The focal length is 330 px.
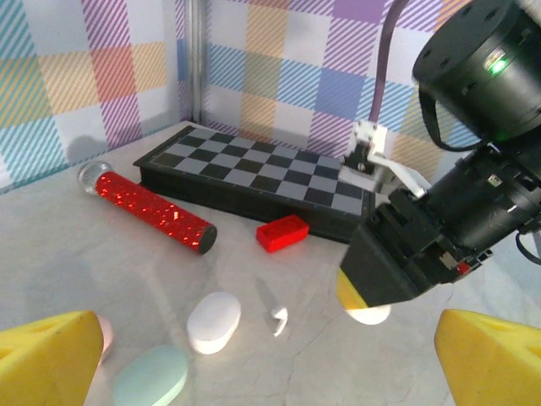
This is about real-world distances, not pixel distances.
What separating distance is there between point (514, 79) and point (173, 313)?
0.33m

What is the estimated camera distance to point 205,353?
29.9 cm

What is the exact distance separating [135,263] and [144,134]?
40.7 centimetres

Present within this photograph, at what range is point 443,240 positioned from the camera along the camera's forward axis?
0.665 ft

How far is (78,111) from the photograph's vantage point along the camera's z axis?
0.56 m

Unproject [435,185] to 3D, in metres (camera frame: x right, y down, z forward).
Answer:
(0.120, -0.013, 0.233)

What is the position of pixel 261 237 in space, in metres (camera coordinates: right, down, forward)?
(-0.005, 0.042, 0.425)

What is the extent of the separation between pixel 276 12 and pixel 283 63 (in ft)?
0.31

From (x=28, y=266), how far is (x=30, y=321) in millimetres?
81

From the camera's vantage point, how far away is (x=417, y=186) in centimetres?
23.4

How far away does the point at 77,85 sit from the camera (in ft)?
1.77

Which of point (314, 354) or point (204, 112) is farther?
point (204, 112)

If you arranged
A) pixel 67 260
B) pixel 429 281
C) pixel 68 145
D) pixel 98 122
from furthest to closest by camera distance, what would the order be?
1. pixel 98 122
2. pixel 68 145
3. pixel 67 260
4. pixel 429 281

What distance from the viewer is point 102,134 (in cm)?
61.4

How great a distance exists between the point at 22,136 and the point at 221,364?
448 mm

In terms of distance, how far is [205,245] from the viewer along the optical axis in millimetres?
404

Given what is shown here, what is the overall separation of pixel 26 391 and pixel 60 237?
0.40m

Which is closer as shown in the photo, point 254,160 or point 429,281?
point 429,281

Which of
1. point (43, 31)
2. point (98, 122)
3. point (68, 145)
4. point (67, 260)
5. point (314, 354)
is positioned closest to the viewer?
point (314, 354)

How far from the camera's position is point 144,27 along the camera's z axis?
0.62 m

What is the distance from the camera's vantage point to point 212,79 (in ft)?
2.55

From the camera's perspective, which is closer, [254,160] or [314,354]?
[314,354]

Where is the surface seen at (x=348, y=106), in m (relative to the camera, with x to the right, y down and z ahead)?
(0.166, -0.194, 0.664)
